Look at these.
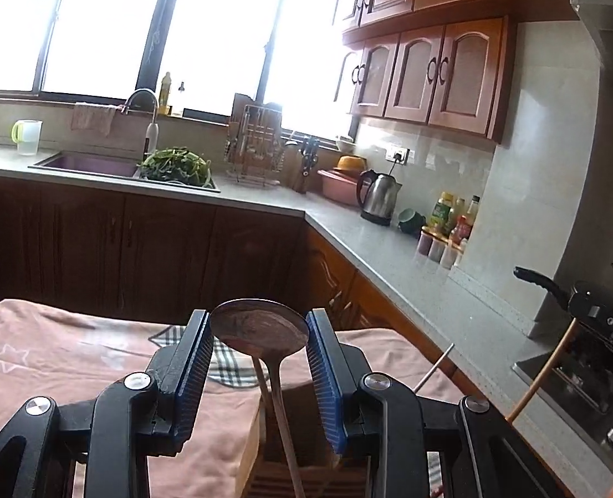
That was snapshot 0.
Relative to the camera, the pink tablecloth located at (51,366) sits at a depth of 0.352 m.
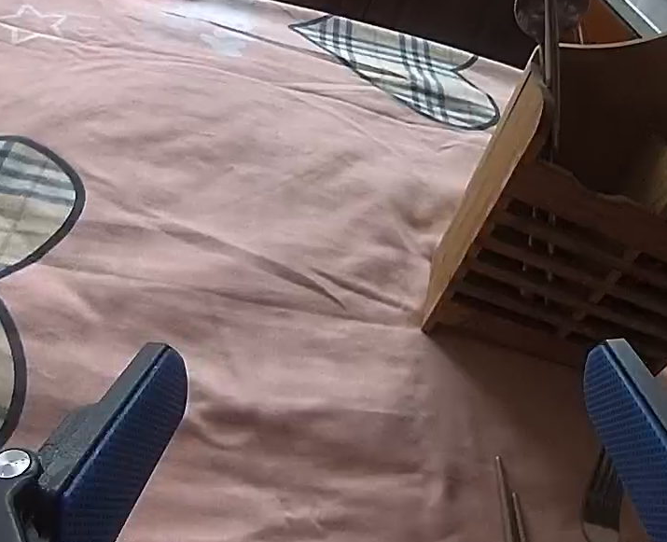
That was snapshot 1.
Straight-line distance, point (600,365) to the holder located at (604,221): 0.139 m.
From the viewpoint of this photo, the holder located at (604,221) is 0.227 m away.
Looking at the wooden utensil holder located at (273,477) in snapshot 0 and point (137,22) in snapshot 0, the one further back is point (137,22) in snapshot 0.
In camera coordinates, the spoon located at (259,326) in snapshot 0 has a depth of 0.110 m.
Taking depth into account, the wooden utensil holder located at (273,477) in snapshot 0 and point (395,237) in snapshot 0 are 1.224 m apart.
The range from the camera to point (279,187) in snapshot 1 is 0.334 m.
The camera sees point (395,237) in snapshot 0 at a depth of 1.381 m.
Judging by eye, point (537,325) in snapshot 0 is 0.754 m from the camera.
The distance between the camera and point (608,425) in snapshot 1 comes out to 0.103 m.
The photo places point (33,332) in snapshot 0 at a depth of 0.387 m.
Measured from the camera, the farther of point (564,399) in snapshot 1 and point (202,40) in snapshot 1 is point (202,40) in snapshot 1.
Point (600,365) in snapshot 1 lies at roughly 0.108 m from the camera.
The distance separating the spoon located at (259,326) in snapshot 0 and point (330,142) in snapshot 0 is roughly 2.052 m.
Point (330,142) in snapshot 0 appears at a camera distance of 2.039 m.
